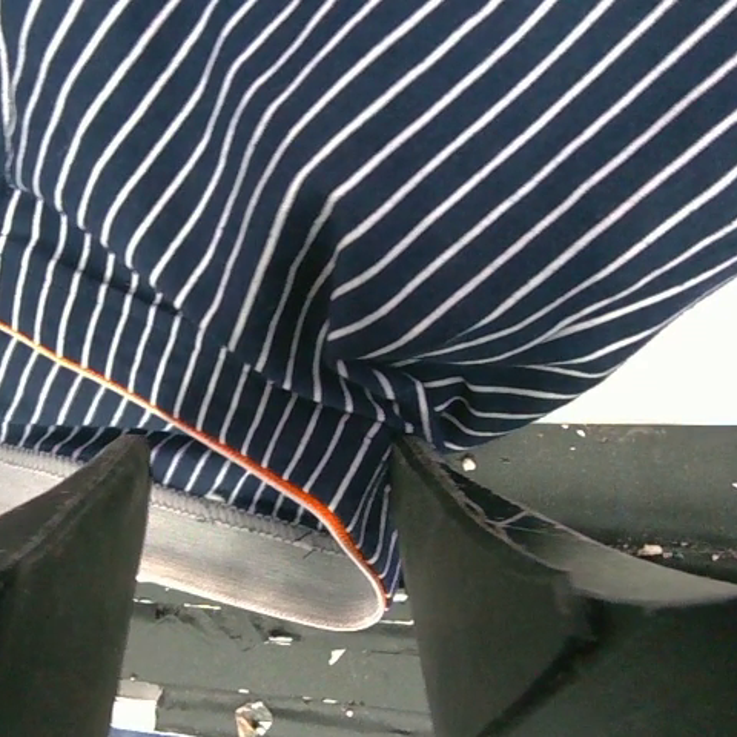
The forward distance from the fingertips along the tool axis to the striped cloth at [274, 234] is 0.017 metres.
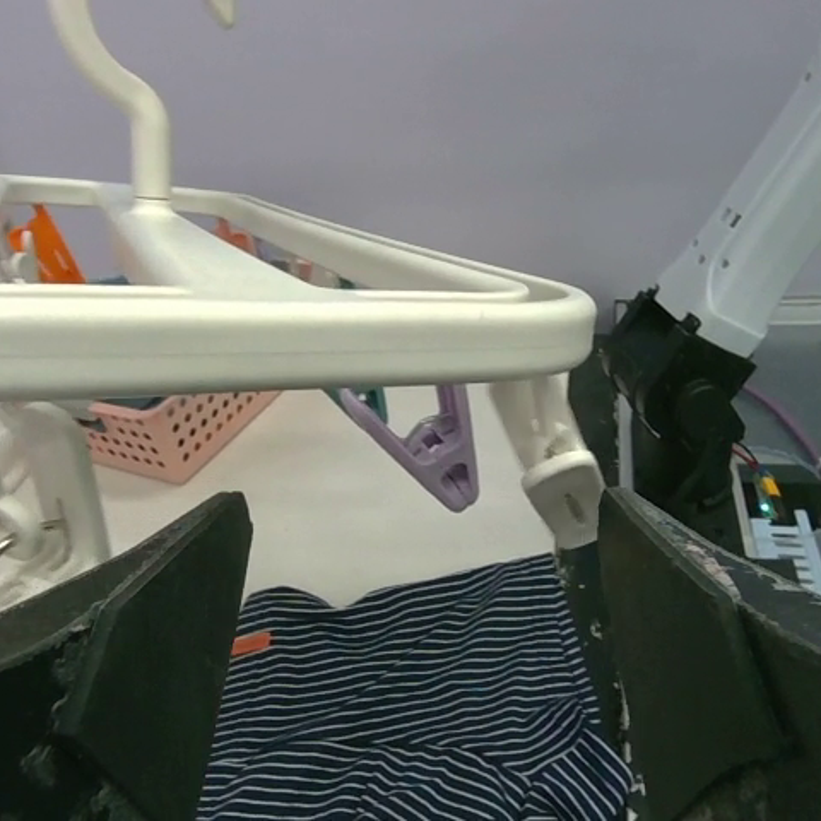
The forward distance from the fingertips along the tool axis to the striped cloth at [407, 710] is 0.058 metres.
